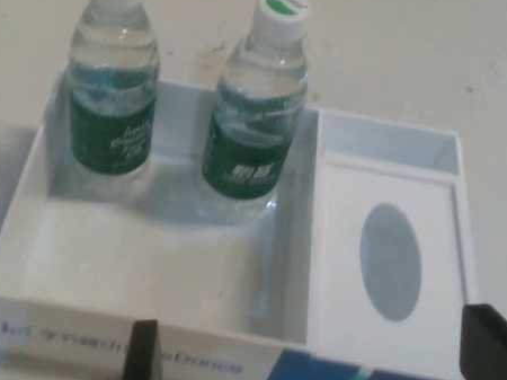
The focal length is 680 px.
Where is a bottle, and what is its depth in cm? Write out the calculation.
Location: (263, 82)
Edges: (216, 92), (298, 117)
Span in the image = √((298 − 216)² + (117 − 92)²) = 86 px
Real span ≈ 5.5 cm
Distance = focal length × real span ÷ span in the image = 680 × 5.5 ÷ 86 = 43.5 cm
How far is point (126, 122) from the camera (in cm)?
45.3
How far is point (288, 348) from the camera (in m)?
0.401
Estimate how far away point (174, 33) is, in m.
0.647
